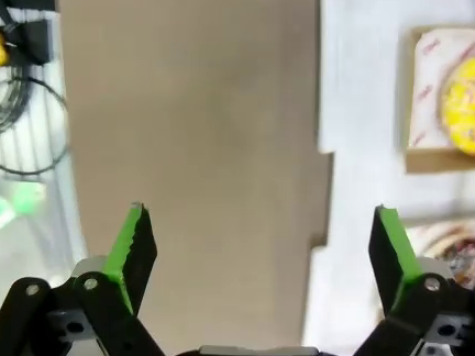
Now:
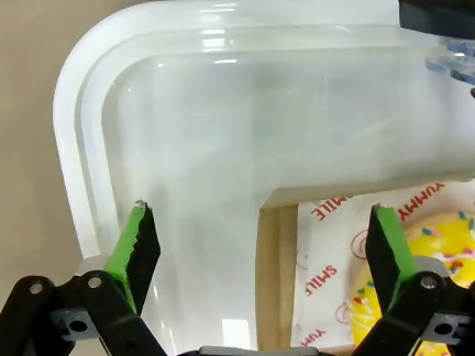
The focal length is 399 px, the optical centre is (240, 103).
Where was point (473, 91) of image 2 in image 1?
out of view
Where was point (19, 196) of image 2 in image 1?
[269, 40]
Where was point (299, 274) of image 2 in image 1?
[415, 87]
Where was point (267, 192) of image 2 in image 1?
[403, 37]
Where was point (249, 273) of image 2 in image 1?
[392, 85]
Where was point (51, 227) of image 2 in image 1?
[285, 60]
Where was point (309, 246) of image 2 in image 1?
[420, 70]
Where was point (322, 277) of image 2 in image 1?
[426, 91]
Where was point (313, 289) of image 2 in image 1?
[421, 99]
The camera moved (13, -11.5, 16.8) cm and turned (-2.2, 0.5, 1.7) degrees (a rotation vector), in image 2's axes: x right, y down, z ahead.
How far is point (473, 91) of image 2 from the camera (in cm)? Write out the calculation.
Same point in image 1: out of view, so can't triangulate
Estimated depth ≈ 11.7 cm
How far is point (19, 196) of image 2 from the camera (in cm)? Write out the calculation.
Same point in image 1: (269, 40)
Lens distortion: too large to triangulate
Estimated depth ≈ 17.4 cm
